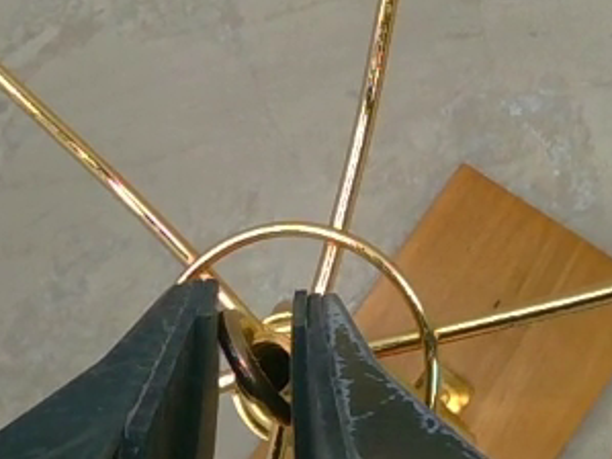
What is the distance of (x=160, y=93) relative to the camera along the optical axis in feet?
1.759

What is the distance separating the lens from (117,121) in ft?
1.771

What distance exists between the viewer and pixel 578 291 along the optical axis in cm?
43.5

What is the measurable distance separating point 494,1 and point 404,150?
0.333 feet

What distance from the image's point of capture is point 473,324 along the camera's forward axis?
1.440 feet

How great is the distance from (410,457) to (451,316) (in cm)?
37.8

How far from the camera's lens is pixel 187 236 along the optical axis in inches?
20.29

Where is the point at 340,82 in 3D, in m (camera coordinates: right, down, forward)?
(0.020, -0.086, 0.510)

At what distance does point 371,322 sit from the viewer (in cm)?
45.9

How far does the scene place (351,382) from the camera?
0.324 ft

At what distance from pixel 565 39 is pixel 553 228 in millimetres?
112

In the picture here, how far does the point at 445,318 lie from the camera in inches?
17.77

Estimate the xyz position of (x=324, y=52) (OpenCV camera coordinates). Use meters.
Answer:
(0.011, -0.106, 0.515)

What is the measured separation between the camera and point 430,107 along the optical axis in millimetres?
493

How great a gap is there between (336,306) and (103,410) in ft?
0.148

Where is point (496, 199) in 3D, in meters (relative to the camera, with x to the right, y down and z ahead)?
(0.098, -0.016, 0.455)

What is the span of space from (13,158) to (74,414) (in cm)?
49.4

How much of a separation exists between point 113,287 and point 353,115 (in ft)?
0.564
